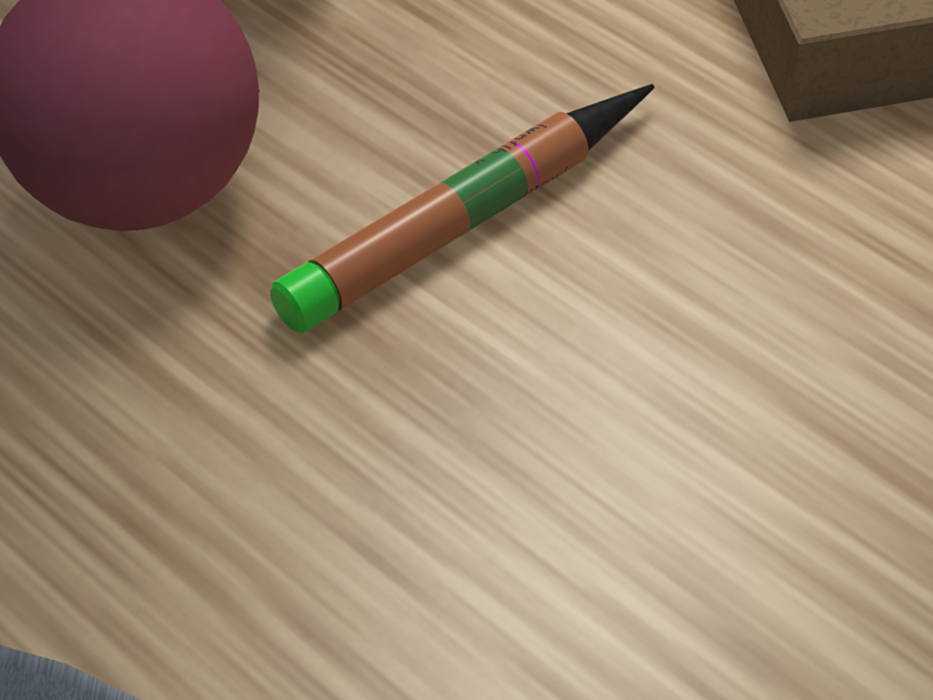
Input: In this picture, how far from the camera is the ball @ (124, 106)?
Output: About 399 millimetres
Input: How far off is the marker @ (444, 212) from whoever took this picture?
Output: About 426 millimetres
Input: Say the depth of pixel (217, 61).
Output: About 408 millimetres
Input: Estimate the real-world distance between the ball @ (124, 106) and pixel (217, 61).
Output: About 22 millimetres
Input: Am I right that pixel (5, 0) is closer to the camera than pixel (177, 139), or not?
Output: No
